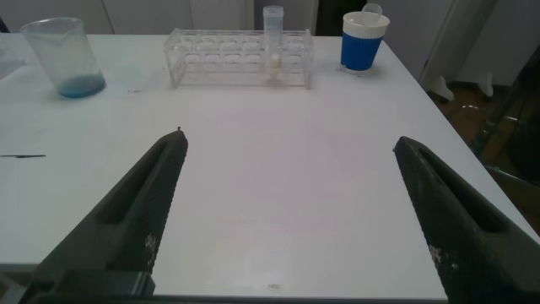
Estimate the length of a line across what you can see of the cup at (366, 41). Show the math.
Real span: about 6.3 cm
Edge pixels: (343, 40), (380, 43)
Span in the image = sqrt((380 - 343)^2 + (43 - 40)^2) = 37 px
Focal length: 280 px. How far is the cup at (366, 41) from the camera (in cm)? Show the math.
Depth = focal length * real span / span in the image = 280 * 6.3 / 37 = 47.7 cm
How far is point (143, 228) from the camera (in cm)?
8.4
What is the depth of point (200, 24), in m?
1.280
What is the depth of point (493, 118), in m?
1.012
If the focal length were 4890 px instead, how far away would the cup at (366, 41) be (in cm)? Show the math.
Depth = focal length * real span / span in the image = 4890 * 6.3 / 37 = 832.6 cm
